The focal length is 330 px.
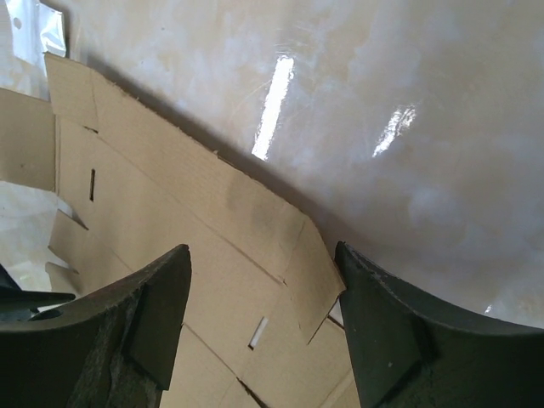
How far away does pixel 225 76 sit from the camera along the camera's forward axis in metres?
0.169

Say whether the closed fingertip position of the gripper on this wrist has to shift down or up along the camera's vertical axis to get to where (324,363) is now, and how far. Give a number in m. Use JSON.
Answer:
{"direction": "down", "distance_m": 0.065}

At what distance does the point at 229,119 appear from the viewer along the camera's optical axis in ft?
0.571

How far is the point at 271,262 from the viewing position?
0.598 ft

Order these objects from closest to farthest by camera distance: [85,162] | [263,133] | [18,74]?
[263,133], [85,162], [18,74]

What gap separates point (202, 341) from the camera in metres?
0.236

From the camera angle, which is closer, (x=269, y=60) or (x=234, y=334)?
(x=269, y=60)

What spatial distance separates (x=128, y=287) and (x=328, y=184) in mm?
94

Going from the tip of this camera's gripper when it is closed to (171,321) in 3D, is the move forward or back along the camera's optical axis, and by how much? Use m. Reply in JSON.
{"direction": "back", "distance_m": 0.032}

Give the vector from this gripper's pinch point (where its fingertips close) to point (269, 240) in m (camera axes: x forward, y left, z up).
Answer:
(0.030, -0.003, 0.002)

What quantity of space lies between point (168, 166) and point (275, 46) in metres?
0.097

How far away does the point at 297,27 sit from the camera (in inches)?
5.58

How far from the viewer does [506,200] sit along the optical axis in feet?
0.378

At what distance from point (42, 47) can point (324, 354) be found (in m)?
0.295

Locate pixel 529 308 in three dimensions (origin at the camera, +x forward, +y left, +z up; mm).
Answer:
(120, -93, -37)

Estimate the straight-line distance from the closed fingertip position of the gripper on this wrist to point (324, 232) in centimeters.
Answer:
3.1

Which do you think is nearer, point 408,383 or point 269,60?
point 408,383

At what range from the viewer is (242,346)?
0.699 feet

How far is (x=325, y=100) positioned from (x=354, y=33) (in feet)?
0.091

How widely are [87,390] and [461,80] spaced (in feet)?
0.454

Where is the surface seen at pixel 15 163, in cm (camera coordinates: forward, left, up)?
(28.0, 21.8, 3.7)

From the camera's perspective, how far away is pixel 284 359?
196 millimetres

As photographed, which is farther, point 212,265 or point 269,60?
point 212,265

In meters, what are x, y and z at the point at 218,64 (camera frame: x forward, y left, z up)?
(0.169, 0.027, 0.073)

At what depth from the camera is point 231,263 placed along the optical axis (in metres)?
0.200

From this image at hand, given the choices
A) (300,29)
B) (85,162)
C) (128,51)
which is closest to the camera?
(300,29)
